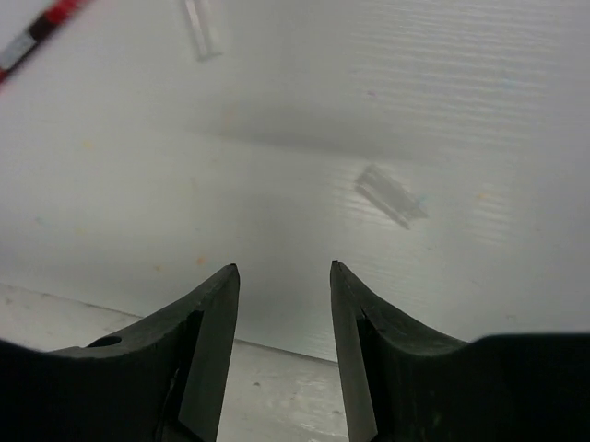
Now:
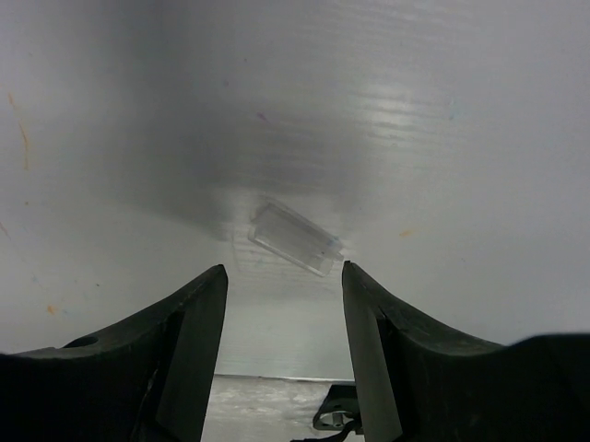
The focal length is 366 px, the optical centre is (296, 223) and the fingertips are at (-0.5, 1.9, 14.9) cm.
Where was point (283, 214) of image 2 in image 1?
[380, 179]
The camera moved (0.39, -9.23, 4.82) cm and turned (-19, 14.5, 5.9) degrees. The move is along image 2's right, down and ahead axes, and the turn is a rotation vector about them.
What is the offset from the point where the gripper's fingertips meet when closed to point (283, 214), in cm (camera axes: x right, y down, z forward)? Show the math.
In image 1: (380, 179)
Lens distortion: small
With the camera's turn undone = (380, 179) rotated by (19, -14.5, -5.9) degrees = (277, 44)
Disparity in y = 44 - 214 = -170 px
Pixels from centre = 44 - 223 = -179 px
Depth = (focal length * move down - pixels from centre * move ahead) / disparity = (366 * (-9.23) - (-179) * 4.82) / (-170) = (-3378.18 - (-862.78)) / (-170) = -2515.4 / (-170) = 14.8 cm
Right of the camera = (x - centre x) * depth / focal length = (283 - 296) * 14.8 / 366 = -0.5 cm
Down from the camera = (y - centre y) * depth / focal length = (214 - 223) * 14.8 / 366 = -0.4 cm
Offset = (right, down, depth) - fingertips = (-0.5, -0.4, 14.8) - (-0.5, 1.9, 14.9) = (0.0, -2.3, -0.1) cm
Would the fingertips close on that exact spot? no
